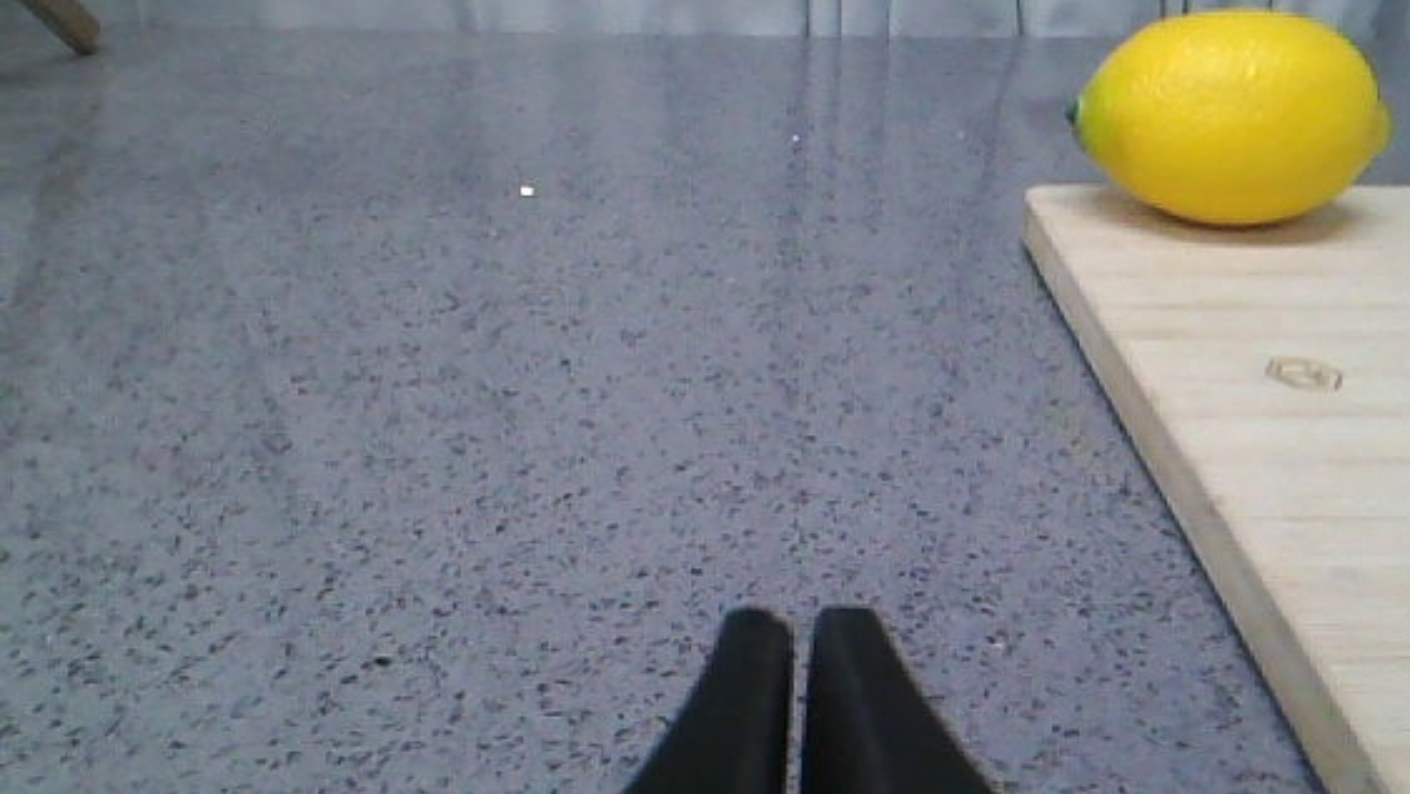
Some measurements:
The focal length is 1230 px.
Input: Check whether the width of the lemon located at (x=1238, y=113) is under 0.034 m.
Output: no
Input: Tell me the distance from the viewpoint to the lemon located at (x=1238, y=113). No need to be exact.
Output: The depth is 0.35 m.
